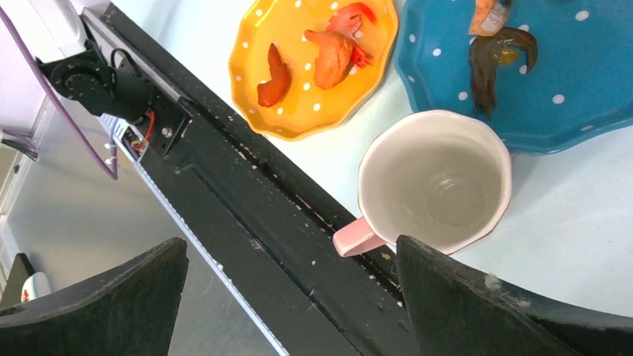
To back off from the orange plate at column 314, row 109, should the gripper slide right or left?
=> left
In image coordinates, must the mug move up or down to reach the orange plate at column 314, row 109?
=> up
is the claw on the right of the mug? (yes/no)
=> No
